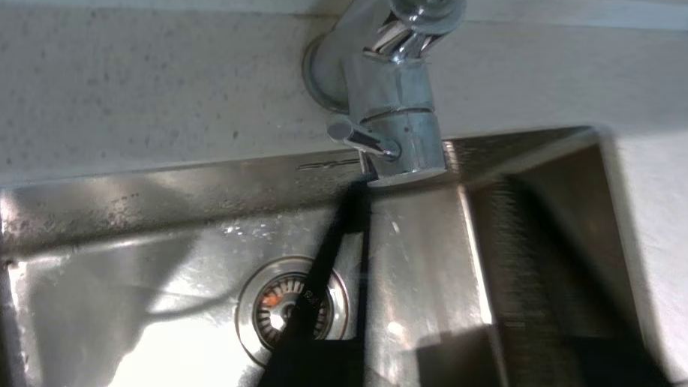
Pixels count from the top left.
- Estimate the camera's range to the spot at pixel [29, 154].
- around 0.280 metres
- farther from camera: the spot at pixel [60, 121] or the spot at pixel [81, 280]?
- the spot at pixel [81, 280]
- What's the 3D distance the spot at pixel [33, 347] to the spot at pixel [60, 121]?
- around 0.253 metres
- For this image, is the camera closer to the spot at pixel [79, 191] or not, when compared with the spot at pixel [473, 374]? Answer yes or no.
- yes
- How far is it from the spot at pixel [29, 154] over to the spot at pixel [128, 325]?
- around 0.235 metres
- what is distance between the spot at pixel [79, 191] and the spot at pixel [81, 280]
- around 0.181 metres
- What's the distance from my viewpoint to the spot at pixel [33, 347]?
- around 0.440 metres
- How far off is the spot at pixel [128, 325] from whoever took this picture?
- around 0.465 metres
